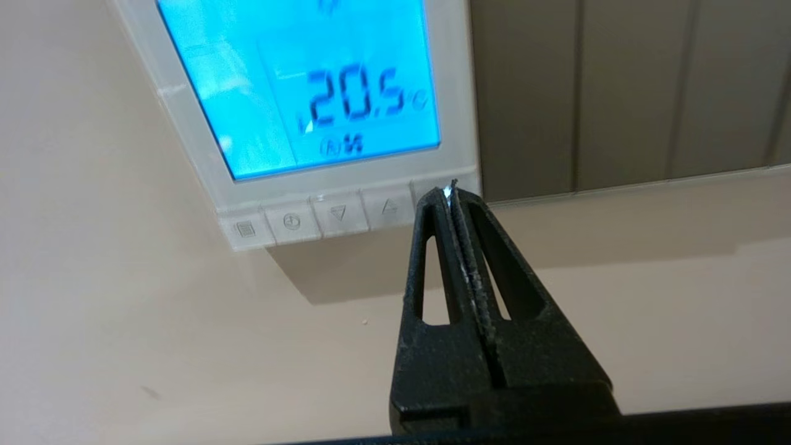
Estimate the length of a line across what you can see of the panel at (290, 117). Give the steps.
True size ≈ 8.2 cm
Opposite edges: (173, 125), (475, 105)
Size in the image = √((475 − 173)² + (125 − 105)²) = 303 px
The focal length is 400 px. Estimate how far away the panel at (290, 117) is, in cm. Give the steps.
Distance from the camera = focal length × true size / size in the image = 400 × 8.2 / 303 = 10.8 cm
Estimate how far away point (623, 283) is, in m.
0.163
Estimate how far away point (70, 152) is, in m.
0.130
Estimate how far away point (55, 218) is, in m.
0.143
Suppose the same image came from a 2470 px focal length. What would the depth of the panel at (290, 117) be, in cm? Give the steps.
Distance from the camera = focal length × true size / size in the image = 2470 × 8.2 / 303 = 66.8 cm
